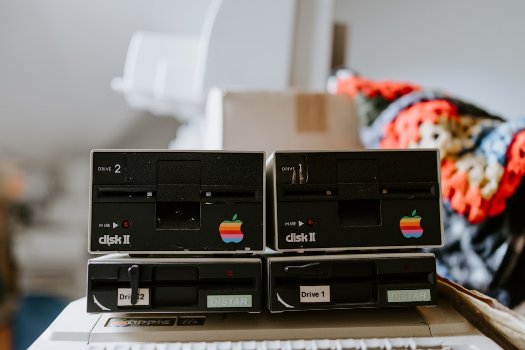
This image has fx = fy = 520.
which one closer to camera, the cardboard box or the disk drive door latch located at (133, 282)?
The disk drive door latch.
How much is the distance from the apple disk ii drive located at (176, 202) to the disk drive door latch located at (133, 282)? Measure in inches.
It comes to 3.1in.
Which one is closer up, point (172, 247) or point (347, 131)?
Closer: point (172, 247)
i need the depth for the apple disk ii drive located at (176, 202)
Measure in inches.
I'd estimate 18.4in.
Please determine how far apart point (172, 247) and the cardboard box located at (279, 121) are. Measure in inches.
Roughly 13.5in.
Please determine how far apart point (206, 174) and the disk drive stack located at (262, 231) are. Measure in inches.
2.8in
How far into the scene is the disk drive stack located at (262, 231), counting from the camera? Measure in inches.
It's about 18.1in away.
